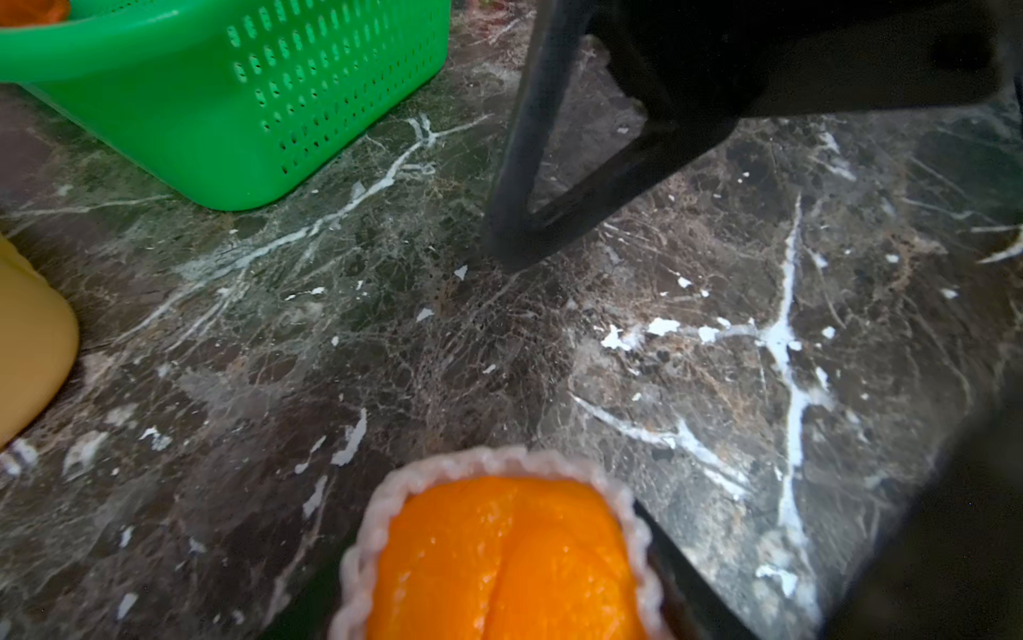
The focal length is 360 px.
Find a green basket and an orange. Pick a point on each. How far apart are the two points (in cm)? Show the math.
Green basket: at (229, 92), depth ≈ 14.2 cm
Orange: at (506, 561), depth ≈ 6.3 cm
Offset in the image plane ≈ 16.4 cm
Depth offset = 14.2 − 6.3 = 7.9 cm
Total distance = √(offset in the image plane² + depth offset²) = √(16.4² + 7.9²) = 18.2 cm
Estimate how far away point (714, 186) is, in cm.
21.4
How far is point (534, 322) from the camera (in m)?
0.168
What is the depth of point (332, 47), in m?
0.171
